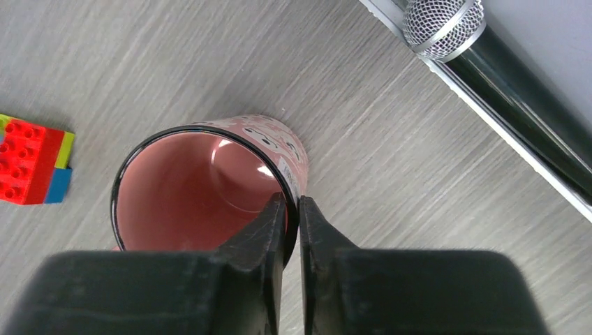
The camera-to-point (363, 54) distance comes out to 22.6 centimetres.
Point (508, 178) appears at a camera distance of 23.0 centimetres.
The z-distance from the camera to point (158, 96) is 25.1 centimetres.
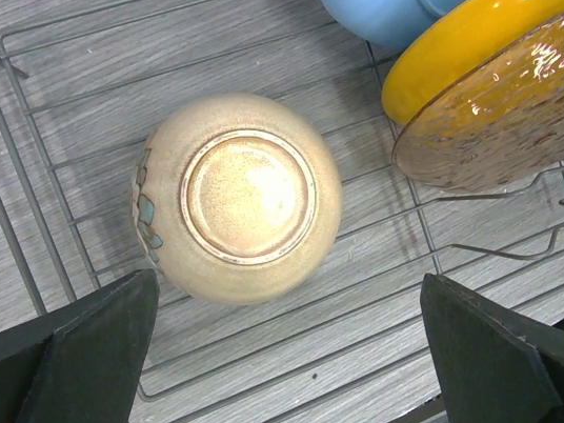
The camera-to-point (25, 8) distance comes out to 25.9 centimetres.
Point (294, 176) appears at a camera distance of 20.0 centimetres.
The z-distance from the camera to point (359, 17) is 21.9 centimetres.
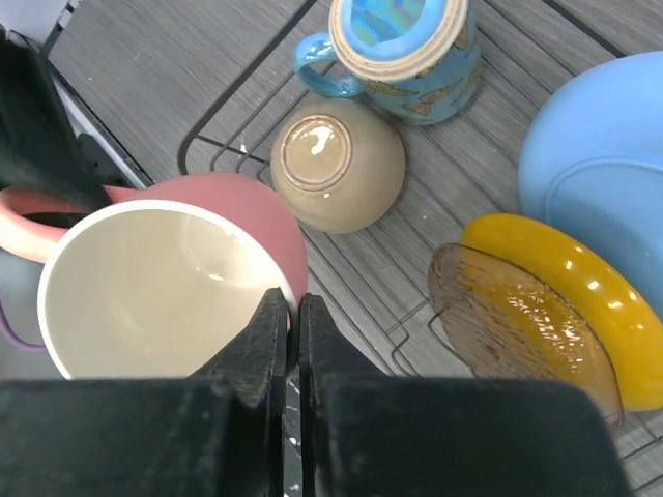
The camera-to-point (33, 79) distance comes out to 17.3 centimetres.
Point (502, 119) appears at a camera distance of 37.5 centimetres.
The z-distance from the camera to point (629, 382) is 24.3 centimetres.
